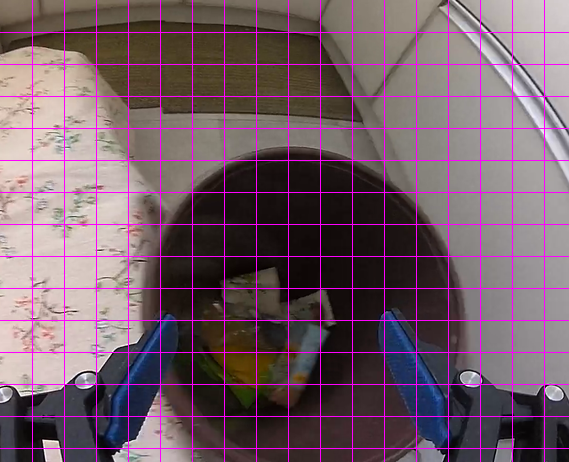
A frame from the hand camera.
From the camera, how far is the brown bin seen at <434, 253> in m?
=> 0.269 m
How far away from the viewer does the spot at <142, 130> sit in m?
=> 0.556 m
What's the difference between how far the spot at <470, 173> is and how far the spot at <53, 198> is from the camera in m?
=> 0.242 m
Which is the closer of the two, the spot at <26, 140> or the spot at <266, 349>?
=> the spot at <26, 140>
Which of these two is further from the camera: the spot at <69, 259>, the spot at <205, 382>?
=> the spot at <205, 382>
